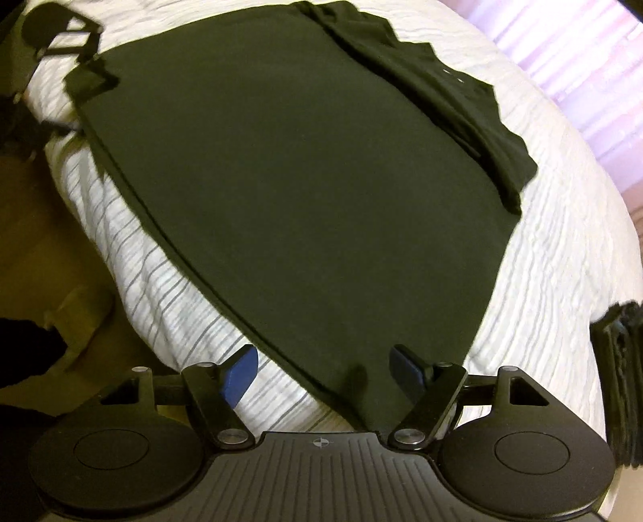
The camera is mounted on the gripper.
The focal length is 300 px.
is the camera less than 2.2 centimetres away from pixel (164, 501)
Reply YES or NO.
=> NO
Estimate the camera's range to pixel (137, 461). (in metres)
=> about 0.044 metres
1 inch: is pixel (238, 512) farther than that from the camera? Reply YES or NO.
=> YES
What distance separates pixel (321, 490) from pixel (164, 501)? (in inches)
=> about 1.1 inches
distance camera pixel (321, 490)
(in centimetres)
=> about 4.4 centimetres
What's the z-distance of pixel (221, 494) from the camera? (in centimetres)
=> about 4.1 centimetres
